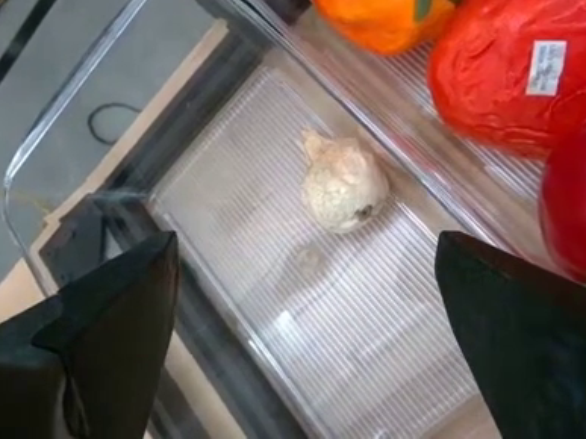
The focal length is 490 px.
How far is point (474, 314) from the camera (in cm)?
9.0
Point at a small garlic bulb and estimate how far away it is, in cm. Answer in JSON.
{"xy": [345, 183], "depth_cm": 23.4}
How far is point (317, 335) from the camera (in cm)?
27.3
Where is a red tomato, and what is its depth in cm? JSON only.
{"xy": [511, 105], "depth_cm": 18.7}
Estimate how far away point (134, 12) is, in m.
0.224
